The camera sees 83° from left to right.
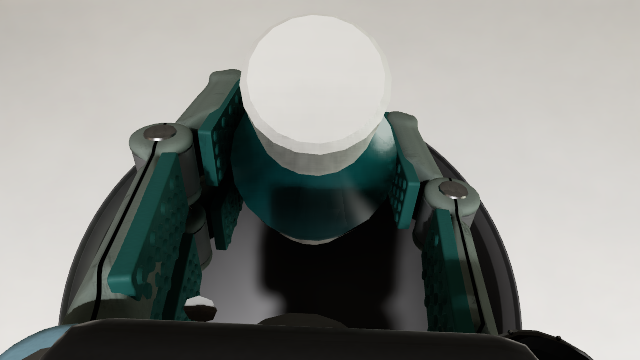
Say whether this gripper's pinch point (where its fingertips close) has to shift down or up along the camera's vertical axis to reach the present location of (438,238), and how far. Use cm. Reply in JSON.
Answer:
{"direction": "down", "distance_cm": 2.4}

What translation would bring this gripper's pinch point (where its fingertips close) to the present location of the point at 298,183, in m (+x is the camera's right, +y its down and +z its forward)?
(-0.003, 0.011, -0.042)

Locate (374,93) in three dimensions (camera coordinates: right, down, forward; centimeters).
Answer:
(0.9, -1.5, 6.3)

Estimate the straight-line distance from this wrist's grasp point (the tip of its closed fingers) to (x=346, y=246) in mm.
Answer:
127

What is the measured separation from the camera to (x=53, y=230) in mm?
243

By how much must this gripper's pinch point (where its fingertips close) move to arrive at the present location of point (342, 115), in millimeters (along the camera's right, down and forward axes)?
(6, 0, -70)

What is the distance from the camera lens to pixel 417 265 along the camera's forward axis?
0.801 feet

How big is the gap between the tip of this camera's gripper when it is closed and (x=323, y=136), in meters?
0.071

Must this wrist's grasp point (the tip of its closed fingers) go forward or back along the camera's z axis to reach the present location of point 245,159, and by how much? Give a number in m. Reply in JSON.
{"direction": "back", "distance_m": 0.030}

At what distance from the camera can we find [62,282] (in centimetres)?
23.7

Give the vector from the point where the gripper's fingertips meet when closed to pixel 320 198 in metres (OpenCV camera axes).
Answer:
(0.002, 0.015, -0.038)

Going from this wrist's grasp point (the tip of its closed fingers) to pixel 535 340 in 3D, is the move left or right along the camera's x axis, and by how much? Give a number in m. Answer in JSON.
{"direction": "right", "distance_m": 0.030}

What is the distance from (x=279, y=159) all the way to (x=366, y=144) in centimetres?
1.8

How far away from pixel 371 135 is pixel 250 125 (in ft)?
0.143

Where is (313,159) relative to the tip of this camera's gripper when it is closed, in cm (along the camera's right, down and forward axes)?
(0.1, 0.7, -6.6)

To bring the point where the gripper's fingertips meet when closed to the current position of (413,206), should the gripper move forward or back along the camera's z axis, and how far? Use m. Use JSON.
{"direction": "back", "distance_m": 0.025}

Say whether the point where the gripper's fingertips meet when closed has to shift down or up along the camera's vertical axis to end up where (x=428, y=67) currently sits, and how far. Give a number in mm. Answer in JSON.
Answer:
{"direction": "up", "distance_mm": 74}

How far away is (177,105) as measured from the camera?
263 millimetres

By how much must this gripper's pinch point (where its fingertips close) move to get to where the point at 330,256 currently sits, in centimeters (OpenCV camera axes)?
(0.9, 6.1, 11.1)

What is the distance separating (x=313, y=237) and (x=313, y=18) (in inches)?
2.49
